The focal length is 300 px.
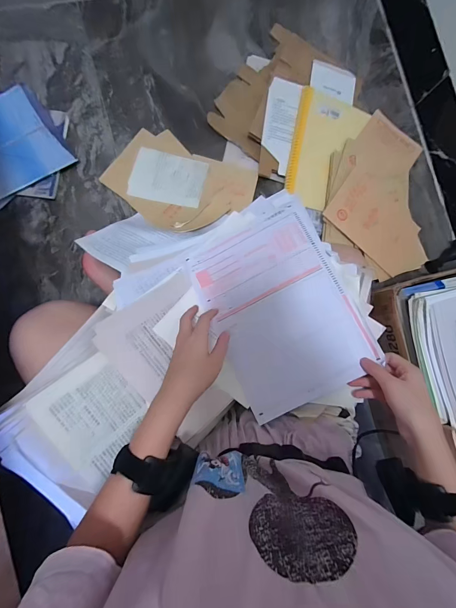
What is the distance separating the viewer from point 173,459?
0.358 m

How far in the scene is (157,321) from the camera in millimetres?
454

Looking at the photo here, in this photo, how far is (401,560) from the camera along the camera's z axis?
0.210 metres

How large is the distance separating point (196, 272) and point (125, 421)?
0.809ft

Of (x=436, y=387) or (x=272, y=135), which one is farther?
(x=272, y=135)

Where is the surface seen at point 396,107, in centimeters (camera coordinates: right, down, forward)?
(39.7, -46.1, 70.2)

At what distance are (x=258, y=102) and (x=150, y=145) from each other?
0.817ft

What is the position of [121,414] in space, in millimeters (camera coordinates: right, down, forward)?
(-145, 150, 405)

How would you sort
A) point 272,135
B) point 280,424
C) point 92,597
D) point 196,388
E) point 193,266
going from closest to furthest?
point 92,597 → point 196,388 → point 280,424 → point 193,266 → point 272,135

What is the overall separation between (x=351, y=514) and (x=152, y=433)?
0.203m

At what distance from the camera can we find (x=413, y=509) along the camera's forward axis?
362mm

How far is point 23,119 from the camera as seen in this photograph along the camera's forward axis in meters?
0.586

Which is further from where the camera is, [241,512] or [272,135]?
[272,135]

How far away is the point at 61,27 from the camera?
62.9 cm

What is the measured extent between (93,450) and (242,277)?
1.037 ft

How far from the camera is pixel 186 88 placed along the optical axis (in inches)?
25.43

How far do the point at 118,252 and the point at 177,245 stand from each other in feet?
0.324

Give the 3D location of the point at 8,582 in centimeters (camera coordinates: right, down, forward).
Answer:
(-22.8, 29.0, 31.1)

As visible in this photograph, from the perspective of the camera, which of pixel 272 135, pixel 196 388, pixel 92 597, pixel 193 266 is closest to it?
pixel 92 597

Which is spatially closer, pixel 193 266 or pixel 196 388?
pixel 196 388

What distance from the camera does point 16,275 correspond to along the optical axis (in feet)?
1.913

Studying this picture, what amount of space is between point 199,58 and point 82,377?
0.700 m

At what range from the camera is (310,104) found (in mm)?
640
